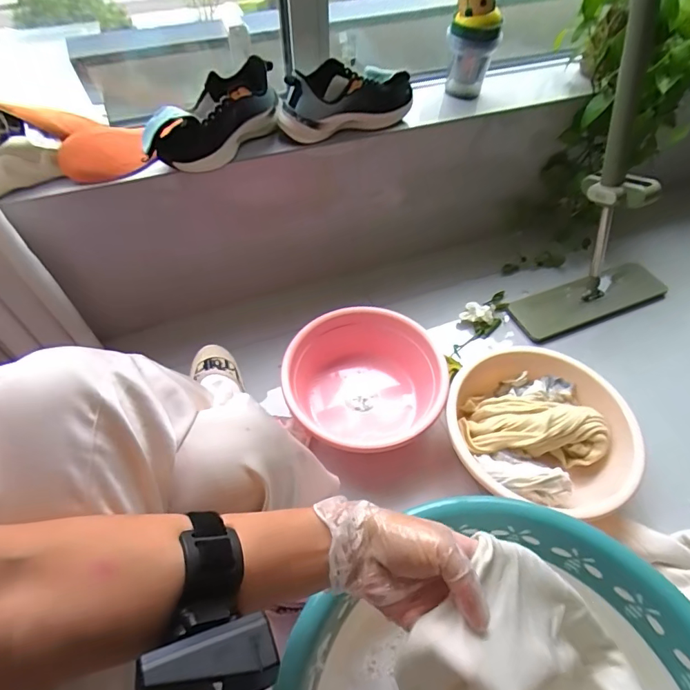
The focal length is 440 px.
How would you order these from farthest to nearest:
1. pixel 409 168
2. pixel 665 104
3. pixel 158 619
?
pixel 409 168, pixel 665 104, pixel 158 619

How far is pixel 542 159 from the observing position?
1.12 m

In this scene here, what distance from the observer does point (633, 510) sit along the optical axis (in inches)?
30.20

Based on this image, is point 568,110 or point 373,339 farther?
point 568,110

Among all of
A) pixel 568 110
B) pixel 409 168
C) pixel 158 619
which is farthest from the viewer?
pixel 409 168

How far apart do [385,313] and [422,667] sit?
0.66 meters

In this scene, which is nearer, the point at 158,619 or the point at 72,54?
the point at 158,619

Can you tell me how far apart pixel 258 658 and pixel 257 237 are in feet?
3.69

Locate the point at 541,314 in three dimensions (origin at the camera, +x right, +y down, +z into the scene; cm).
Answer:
(47.0, -7.2, 104.9)

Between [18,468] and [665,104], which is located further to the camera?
[665,104]

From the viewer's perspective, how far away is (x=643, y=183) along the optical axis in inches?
35.11

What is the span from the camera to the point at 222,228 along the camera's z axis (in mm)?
1203

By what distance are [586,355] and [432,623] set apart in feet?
2.85

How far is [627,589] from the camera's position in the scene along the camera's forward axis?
15.37 inches

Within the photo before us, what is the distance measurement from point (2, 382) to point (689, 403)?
1154 millimetres

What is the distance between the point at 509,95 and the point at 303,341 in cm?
81.1

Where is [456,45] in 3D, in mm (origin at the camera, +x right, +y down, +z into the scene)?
(235, -630, 927)

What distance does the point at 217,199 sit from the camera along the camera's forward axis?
1.09 m

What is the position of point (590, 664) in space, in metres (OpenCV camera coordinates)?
(0.213, 0.278, 0.382)

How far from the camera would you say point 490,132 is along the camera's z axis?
1171 millimetres

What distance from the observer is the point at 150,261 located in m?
1.05

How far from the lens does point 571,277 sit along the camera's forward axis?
1137 mm

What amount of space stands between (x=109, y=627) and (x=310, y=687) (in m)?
0.20
